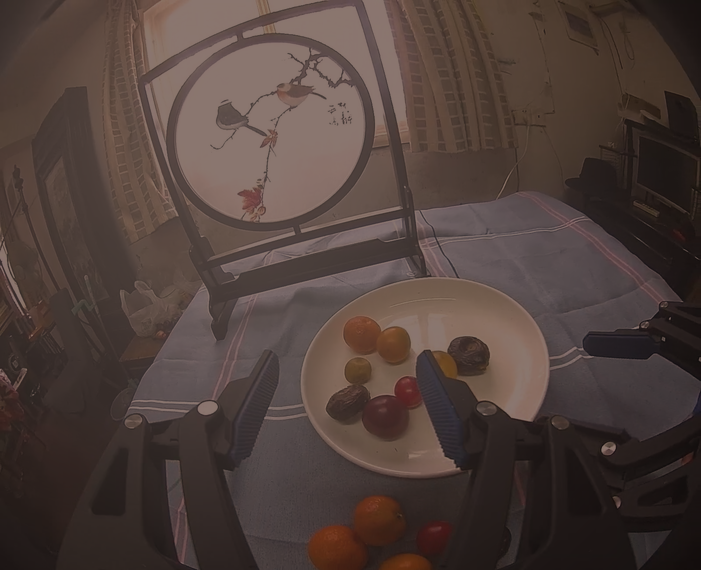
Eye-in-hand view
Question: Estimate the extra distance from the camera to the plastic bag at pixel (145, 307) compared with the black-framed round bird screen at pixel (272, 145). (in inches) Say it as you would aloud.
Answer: twenty-three inches

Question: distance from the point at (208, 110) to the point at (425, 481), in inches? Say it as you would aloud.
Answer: nineteen inches

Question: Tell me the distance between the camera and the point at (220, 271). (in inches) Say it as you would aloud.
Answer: eighteen inches

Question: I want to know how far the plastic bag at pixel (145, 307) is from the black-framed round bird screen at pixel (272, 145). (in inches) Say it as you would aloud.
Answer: forty inches

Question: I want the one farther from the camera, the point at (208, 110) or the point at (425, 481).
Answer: the point at (208, 110)

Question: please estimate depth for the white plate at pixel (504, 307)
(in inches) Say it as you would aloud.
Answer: eleven inches

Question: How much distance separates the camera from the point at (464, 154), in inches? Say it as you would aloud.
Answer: thirty-seven inches

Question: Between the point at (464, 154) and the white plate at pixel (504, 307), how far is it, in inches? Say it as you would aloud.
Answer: thirty-six inches

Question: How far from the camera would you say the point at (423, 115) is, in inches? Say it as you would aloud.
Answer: thirty inches

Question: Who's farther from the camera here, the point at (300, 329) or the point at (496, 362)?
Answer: the point at (300, 329)

